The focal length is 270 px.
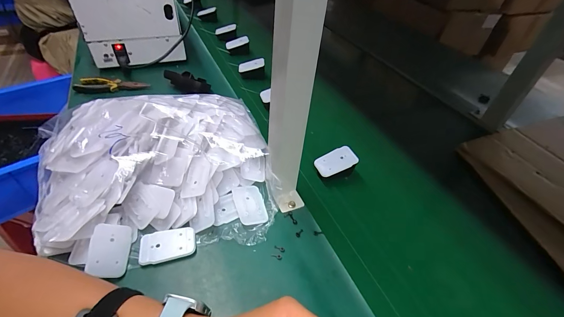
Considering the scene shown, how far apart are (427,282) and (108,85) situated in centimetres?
72.8

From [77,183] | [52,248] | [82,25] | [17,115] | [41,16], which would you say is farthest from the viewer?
[41,16]

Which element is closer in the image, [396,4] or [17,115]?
[17,115]

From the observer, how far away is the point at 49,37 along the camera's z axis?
1168 mm

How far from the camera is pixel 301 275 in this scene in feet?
1.14

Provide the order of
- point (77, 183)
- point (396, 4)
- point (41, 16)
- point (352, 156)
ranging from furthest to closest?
point (396, 4), point (41, 16), point (352, 156), point (77, 183)

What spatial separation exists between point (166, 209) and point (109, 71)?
1.635 feet

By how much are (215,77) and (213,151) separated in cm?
44.2

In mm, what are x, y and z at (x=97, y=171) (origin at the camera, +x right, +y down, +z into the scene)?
(-260, 18, 388)

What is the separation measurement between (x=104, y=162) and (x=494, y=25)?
1.81 m

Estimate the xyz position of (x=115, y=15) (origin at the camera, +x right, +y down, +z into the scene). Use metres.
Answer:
(-0.385, -0.329, 0.634)

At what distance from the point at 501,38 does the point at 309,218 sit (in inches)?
66.58

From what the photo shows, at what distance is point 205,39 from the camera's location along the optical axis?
100.1cm

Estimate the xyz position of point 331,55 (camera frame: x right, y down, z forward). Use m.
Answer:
(0.242, -0.503, 1.335)

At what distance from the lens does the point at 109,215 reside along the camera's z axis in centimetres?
38.2

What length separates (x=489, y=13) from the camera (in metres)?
1.37

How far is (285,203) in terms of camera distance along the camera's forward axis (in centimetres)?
43.1

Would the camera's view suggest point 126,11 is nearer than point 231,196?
No

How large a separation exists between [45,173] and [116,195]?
0.13m

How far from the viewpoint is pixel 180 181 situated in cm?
40.1

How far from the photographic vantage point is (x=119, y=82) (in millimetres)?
642

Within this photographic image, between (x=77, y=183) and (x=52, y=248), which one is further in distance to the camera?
(x=77, y=183)

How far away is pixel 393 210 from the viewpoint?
1.453 feet
